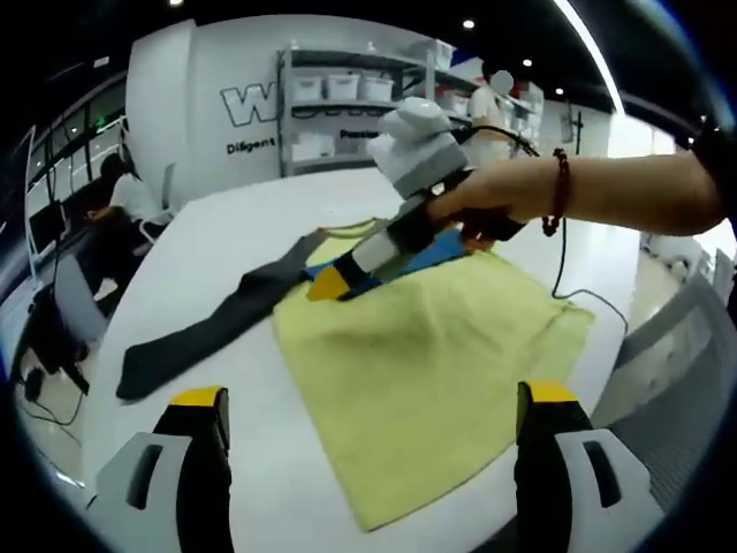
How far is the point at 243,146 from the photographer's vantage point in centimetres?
201.9

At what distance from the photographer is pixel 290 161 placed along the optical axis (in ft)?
6.033

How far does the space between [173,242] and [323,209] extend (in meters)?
0.404

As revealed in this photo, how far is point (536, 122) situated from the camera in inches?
132.48

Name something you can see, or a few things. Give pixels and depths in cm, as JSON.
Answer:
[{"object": "white table", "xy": [219, 248], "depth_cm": 41.5}]

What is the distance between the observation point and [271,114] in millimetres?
1987

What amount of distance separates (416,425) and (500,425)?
7.2 cm

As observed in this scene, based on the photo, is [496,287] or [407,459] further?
[496,287]

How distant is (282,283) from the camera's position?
0.955 ft

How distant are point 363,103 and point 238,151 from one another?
1.347m

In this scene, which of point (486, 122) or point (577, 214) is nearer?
point (577, 214)

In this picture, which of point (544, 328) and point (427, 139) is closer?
point (427, 139)

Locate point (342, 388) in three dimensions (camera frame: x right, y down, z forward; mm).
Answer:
(-26, 96, 191)

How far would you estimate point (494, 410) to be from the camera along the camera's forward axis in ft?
0.542

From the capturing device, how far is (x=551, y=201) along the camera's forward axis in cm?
15.2

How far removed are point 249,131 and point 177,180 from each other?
0.883 metres

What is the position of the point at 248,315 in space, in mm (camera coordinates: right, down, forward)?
(-145, 45, 254)

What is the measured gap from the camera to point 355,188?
0.765 metres
